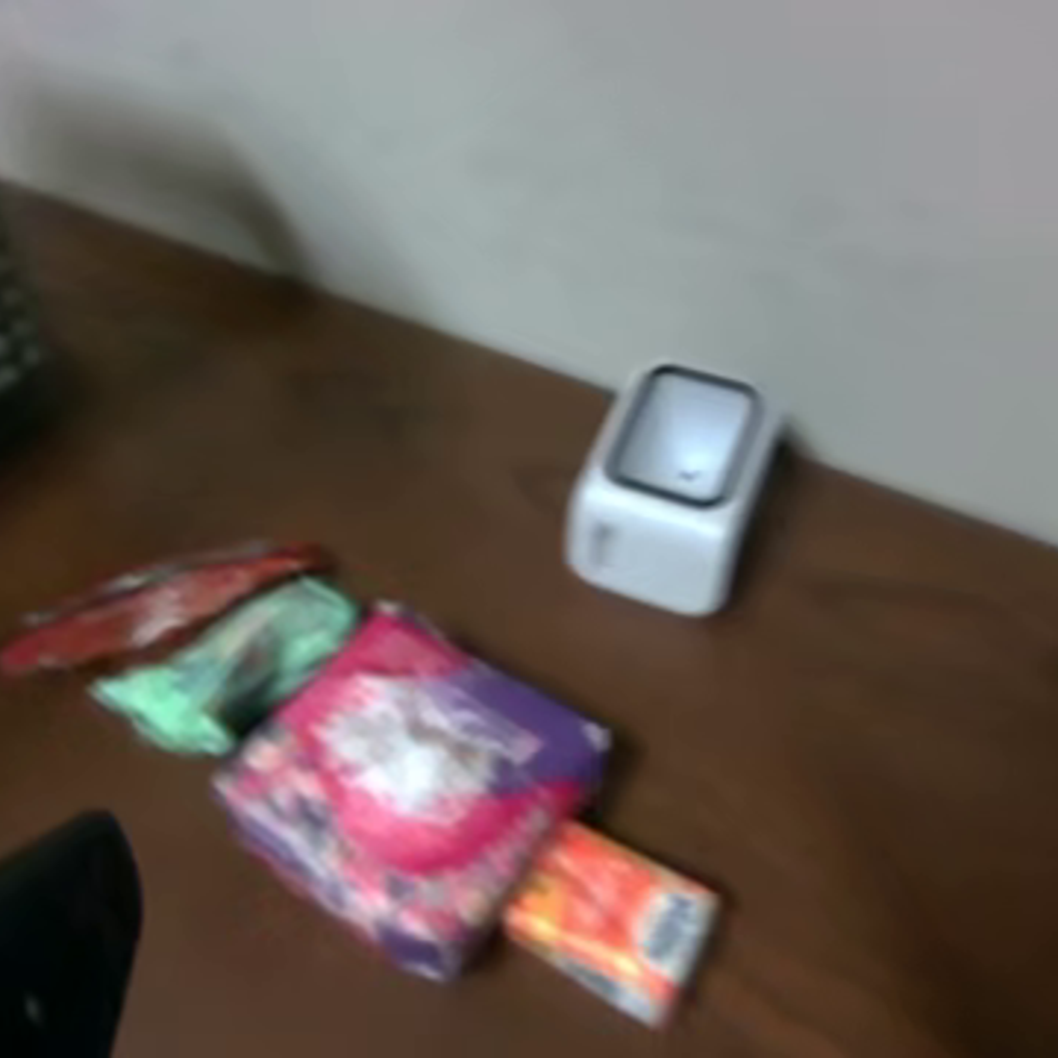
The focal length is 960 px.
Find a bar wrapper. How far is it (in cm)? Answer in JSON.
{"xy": [606, 915], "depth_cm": 38.0}
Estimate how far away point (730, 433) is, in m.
0.52
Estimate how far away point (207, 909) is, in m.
0.42
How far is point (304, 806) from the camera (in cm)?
38.8
